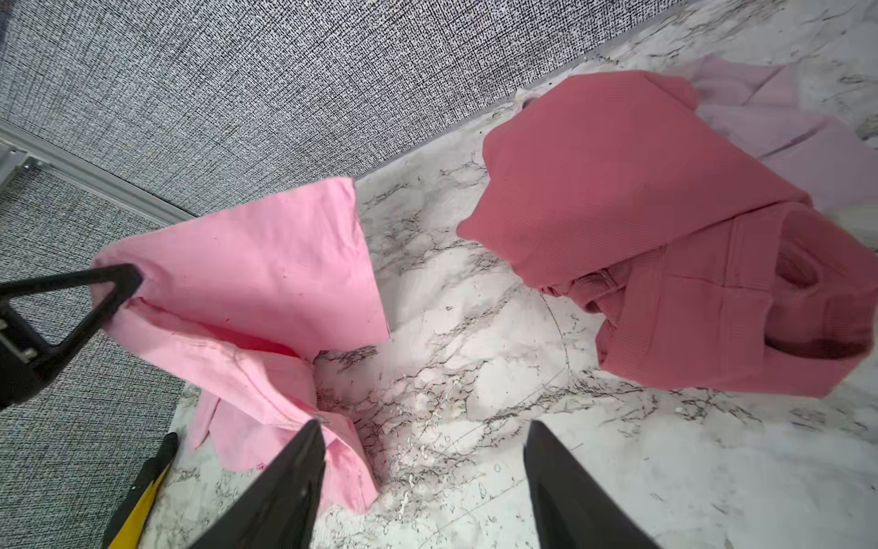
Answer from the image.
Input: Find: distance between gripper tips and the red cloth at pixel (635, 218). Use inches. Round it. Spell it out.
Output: eight inches
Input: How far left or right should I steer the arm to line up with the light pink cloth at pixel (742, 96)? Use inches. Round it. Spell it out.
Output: right: eleven inches
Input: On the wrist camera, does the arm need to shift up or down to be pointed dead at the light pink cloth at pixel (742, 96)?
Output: up
